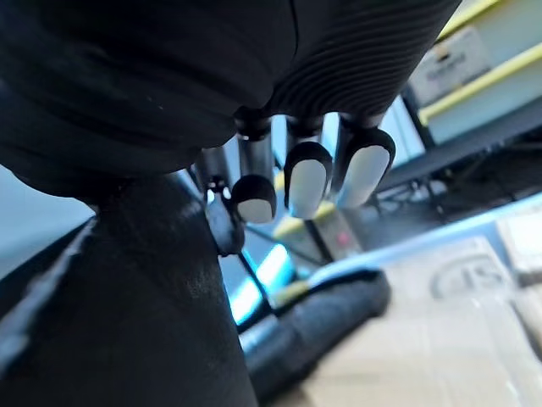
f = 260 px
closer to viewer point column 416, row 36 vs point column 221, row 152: Point column 416, row 36
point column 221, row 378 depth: 8 cm
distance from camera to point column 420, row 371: 22 cm
